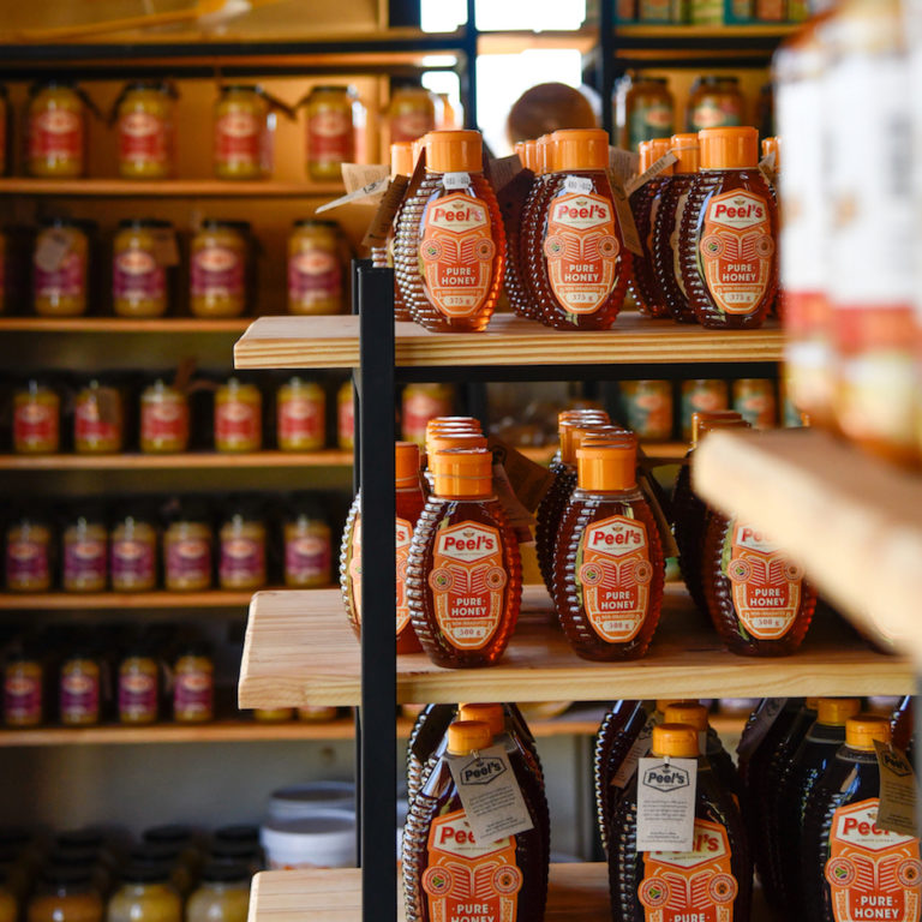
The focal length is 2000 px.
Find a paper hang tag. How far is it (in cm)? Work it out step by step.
Position in the image: (490, 794)
Opposite edges: (471, 753), (508, 834)
Size in the image = √((508 - 471)² + (834 - 753)²) = 89 px
Physical size ≈ 6.6 cm
Depth = focal length × physical size / size in the image = 2000 × 6.6 / 89 = 148.3 cm
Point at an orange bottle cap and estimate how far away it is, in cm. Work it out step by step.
Position in the image: (729, 148)
Opposite edges: (701, 148), (758, 148)
Size in the image = 758 - 701 = 57 px
Physical size ≈ 4.1 cm
Depth = focal length × physical size / size in the image = 2000 × 4.1 / 57 = 143.9 cm
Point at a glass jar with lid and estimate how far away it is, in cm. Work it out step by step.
Position in the image: (147, 130)
Opposite edges: (145, 178), (147, 81)
Size in the image = √((147 - 145)² + (178 - 81)²) = 97 px
Physical size ≈ 13.9 cm
Depth = focal length × physical size / size in the image = 2000 × 13.9 / 97 = 286.6 cm
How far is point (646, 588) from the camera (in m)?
1.434
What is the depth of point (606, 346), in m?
1.379
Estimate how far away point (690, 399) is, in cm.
288.6
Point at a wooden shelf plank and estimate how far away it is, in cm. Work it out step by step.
Position in the image: (545, 662)
Opposite edges: (247, 657), (910, 671)
Size in the image = √((910 - 247)² + (671 - 657)²) = 663 px
Physical size ≈ 47.0 cm
Depth = focal length × physical size / size in the image = 2000 × 47.0 / 663 = 141.8 cm
